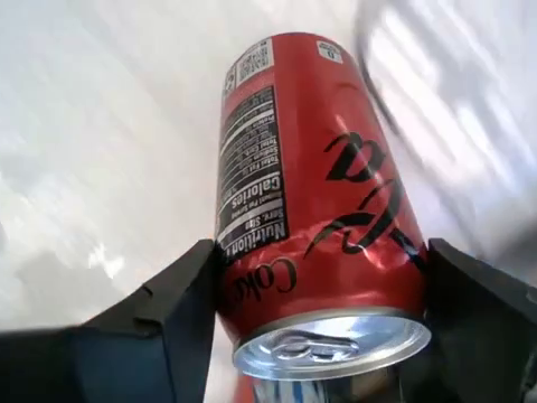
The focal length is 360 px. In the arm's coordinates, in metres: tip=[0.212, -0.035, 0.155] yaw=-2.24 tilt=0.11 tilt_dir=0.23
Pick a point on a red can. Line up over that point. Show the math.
Red can: at (313, 224)
Going straight down, the gripper lands at: (329, 261)
Offset right in the image ≈ -0.004 m
Offset up in the image ≈ 0.017 m
Image right, in the arm's axes = (cos(yaw), sin(yaw)) = (cos(-2.24), sin(-2.24)) = (-0.620, -0.784)
Image up, in the arm's axes = (-sin(yaw), cos(yaw)) = (0.784, -0.620)
Move = offset right · image right + offset up · image up = -0.004 · (-0.620, -0.784) + 0.017 · (0.784, -0.620) = (0.016, -0.007) m
New position = tip + move = (0.212, -0.035) + (0.016, -0.007) = (0.228, -0.042) m
Distance to move = √(0.016² + (-0.007)²) = 0.017 m
Lined up already (within 0.02 m)? 0.017 < 0.02, so yes
